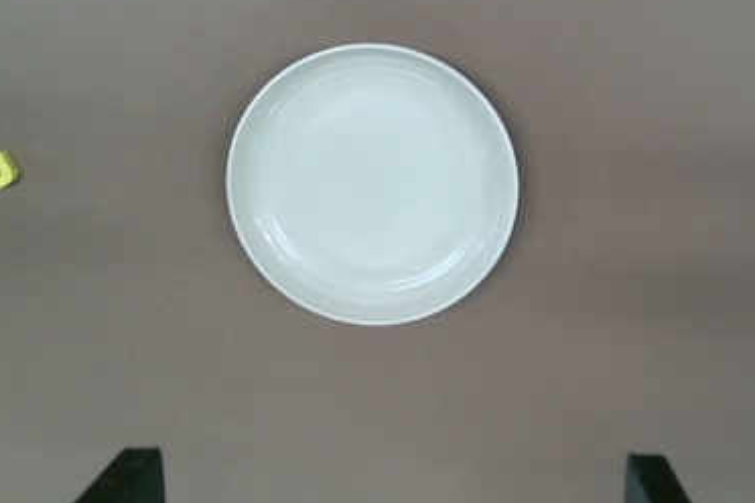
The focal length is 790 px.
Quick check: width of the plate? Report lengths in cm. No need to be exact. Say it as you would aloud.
Twenty centimetres

